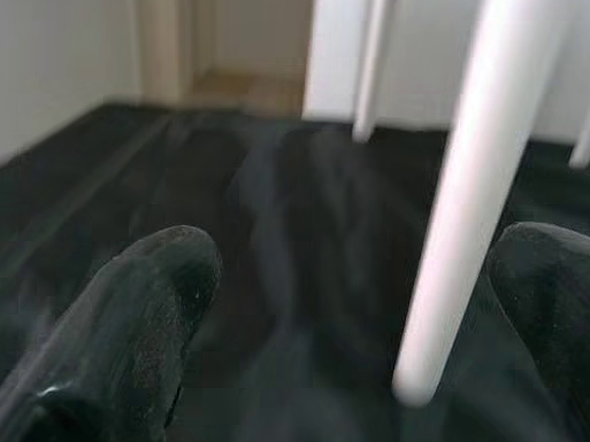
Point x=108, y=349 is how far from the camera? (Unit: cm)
About 6.1 cm from the camera.

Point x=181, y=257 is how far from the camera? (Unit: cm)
About 8.3 cm from the camera.

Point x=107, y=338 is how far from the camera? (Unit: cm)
About 6.1 cm from the camera.

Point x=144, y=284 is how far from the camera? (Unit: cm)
About 7.1 cm from the camera.

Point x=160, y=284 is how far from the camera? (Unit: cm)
About 7.4 cm from the camera.

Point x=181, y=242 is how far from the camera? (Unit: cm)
About 8.7 cm from the camera.

